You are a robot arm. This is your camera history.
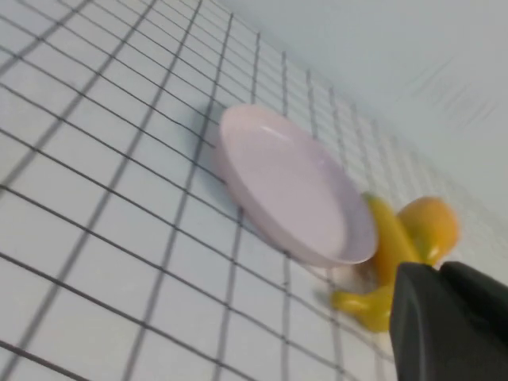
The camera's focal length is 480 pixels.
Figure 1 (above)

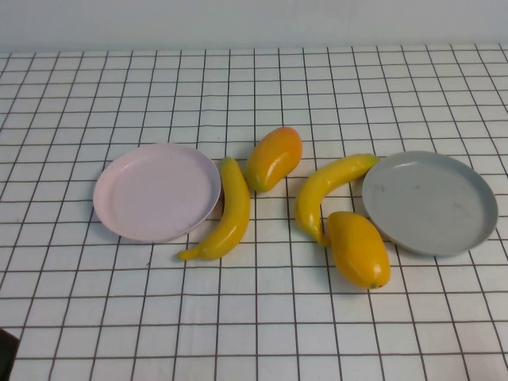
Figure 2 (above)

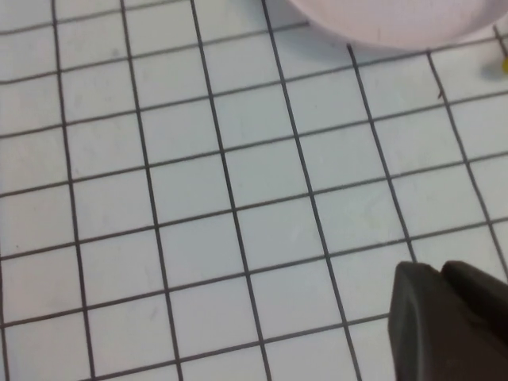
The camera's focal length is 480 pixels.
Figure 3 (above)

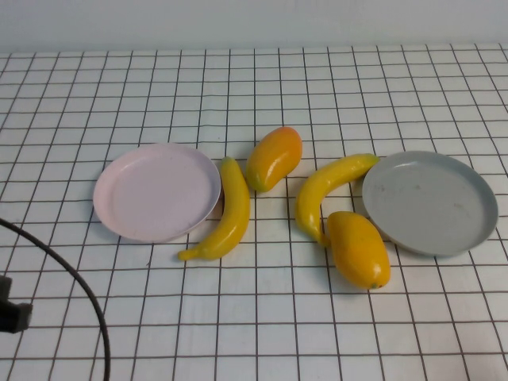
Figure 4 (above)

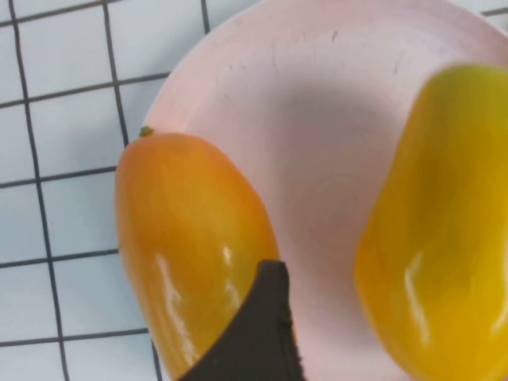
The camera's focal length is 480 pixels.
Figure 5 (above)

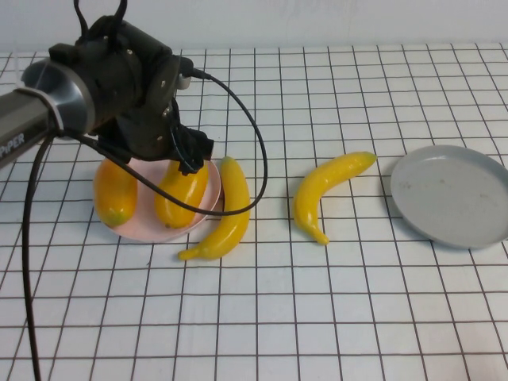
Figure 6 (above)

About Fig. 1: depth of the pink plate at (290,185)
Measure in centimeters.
Looks like 45.4 centimeters.
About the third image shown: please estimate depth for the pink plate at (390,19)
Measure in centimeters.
32.3 centimeters from the camera.
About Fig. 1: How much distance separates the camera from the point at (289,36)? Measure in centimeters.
Close to 74.2 centimeters.
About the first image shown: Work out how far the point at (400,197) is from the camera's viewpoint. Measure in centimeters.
Roughly 63.8 centimeters from the viewpoint.
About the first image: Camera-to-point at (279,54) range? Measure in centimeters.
Roughly 73.0 centimeters.
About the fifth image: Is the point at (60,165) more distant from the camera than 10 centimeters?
Yes
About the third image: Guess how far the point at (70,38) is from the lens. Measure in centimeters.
33.6 centimeters from the camera.
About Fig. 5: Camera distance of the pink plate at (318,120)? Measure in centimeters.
Around 22.1 centimeters.
